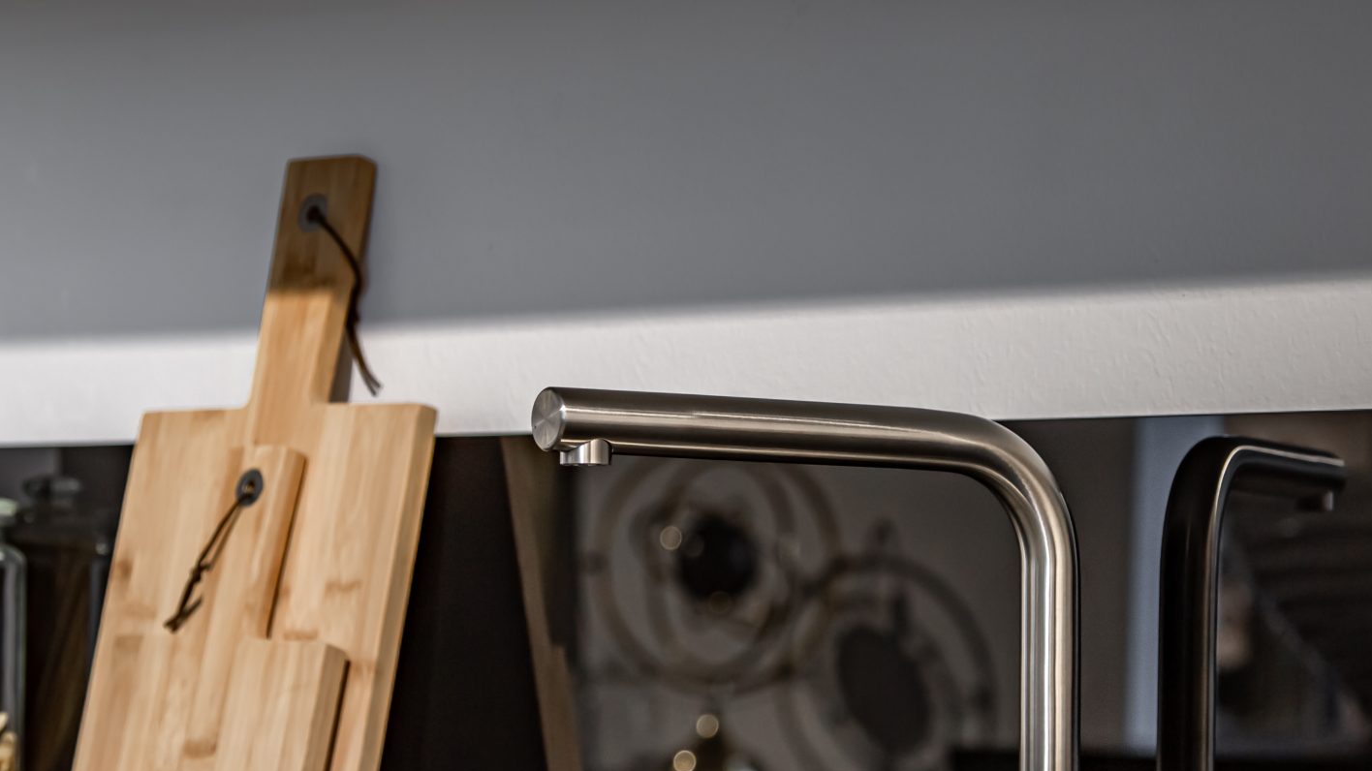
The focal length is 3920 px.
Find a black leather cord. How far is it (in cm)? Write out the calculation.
Location: (354, 300)
Endpoints: (317, 201), (376, 392)
Span in the image = sqrt((376 - 317)**2 + (392 - 201)**2) = 200 px
True span ~ 9.8 cm
Depth = focal length * true span / span in the image = 3920 * 9.8 / 200 = 192.1 cm
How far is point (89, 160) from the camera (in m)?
2.017
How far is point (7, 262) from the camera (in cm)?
204.7
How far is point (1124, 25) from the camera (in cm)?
173.8
